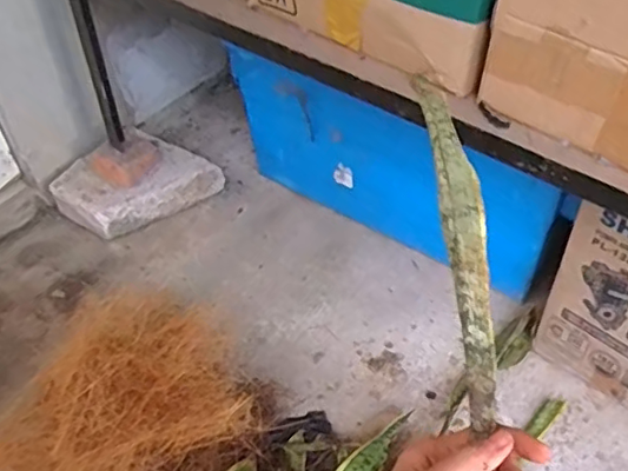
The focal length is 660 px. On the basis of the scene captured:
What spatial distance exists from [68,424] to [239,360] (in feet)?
0.827

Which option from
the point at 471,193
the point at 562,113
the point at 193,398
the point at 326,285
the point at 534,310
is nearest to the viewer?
the point at 471,193

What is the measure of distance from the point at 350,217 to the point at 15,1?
619mm

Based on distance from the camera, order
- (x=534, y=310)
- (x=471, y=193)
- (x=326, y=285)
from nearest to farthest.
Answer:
(x=471, y=193), (x=534, y=310), (x=326, y=285)

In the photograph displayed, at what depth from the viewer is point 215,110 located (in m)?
1.390

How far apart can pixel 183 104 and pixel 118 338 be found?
2.208 ft

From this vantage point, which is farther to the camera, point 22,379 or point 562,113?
point 22,379

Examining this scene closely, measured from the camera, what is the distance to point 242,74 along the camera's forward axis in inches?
43.47

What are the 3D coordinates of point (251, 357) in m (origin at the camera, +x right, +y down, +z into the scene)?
(-0.092, 0.180, 0.958)

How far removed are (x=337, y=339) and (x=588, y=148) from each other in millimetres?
487

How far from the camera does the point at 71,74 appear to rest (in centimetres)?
111.6

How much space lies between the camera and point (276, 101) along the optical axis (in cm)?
106.4

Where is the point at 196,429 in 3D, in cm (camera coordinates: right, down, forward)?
(-13.7, 22.6, 75.8)

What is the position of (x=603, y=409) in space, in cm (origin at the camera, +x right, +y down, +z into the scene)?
(39.2, 23.6, 87.7)

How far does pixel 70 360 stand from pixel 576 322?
65.6cm

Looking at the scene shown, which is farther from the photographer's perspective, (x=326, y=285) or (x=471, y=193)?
(x=326, y=285)

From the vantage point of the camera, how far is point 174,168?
116.2cm

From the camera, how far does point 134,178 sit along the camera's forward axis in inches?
45.85

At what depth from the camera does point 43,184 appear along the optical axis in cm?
120.3

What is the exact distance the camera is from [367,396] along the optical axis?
2.982 feet

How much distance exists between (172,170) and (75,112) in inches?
7.51

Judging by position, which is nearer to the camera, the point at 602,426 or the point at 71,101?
the point at 602,426

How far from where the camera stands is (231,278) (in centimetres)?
107.4
